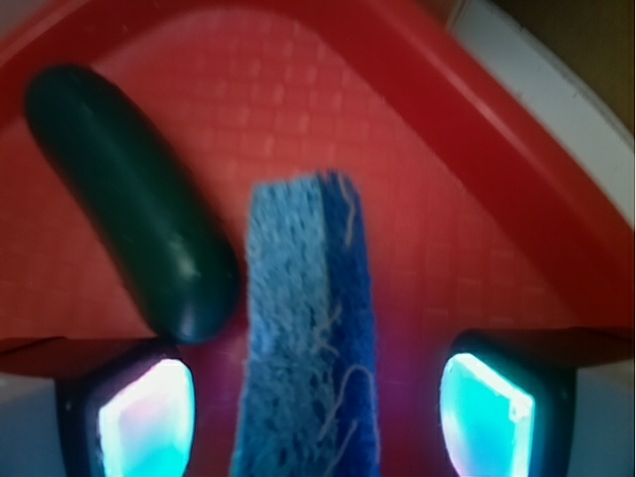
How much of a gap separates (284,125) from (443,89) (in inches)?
1.65

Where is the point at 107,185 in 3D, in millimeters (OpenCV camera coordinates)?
(-43, -13, 71)

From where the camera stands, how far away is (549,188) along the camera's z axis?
7.1cm

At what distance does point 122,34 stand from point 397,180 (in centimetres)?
9.2

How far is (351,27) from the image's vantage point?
89mm

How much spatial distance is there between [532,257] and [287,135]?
0.072 meters

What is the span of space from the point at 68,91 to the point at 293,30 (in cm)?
6.5

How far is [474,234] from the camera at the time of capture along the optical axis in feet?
0.276

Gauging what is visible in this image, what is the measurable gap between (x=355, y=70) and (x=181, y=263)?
7.3 cm

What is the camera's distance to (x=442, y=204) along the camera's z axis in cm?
8.6

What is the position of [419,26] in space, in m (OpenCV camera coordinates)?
(0.030, -0.055, 0.079)

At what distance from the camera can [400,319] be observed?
0.262ft

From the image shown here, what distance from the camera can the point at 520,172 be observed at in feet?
0.246

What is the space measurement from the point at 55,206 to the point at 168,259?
0.150 ft

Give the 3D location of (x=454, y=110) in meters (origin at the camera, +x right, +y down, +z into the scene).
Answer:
(0.038, -0.033, 0.079)

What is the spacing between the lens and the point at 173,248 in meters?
0.067

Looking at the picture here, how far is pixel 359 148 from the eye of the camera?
89 millimetres

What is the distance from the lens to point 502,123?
0.240ft
